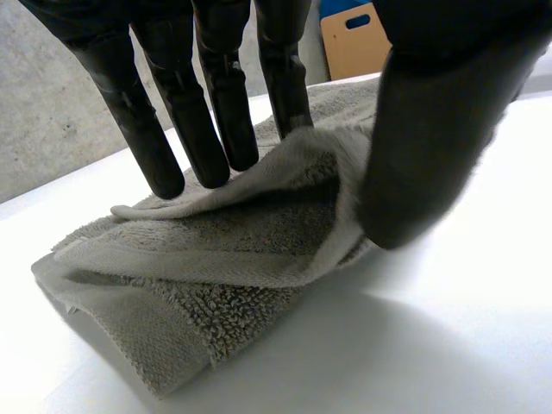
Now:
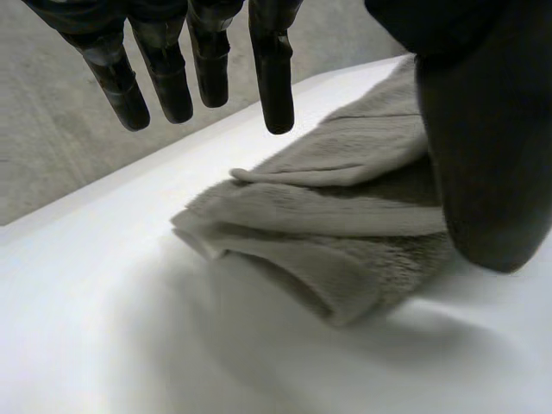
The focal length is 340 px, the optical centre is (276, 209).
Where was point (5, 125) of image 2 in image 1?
out of view
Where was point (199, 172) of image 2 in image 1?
[94, 204]
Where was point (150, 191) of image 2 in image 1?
[34, 228]
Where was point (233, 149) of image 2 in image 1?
[136, 178]
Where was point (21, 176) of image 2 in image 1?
out of view
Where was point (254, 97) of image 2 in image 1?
[170, 121]
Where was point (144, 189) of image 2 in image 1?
[28, 225]
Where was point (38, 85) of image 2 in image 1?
out of view
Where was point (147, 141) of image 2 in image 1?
[44, 169]
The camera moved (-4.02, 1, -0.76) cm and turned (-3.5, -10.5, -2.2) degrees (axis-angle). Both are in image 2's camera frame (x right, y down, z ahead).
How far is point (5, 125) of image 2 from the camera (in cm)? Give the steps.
Match in image 1: out of view, so can't triangulate
Depth ≈ 51.5 cm
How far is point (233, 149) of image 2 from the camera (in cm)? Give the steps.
Match in image 1: (136, 178)
Lens distortion: small
With the camera's turn undone = (136, 178) rotated by (3.5, 10.5, 2.2) degrees = (205, 155)
Disparity in x = 205 - 233 = -28 px
Pixels from centre = 205 - 276 = -71 px
Depth = (focal length · move right - pixels from centre · move ahead) / disparity = (340 · (-4.02) - (-71) · (-0.76)) / (-28) = (-1366.8 - 53.96) / (-28) = -1420.76 / (-28) = 50.7 cm
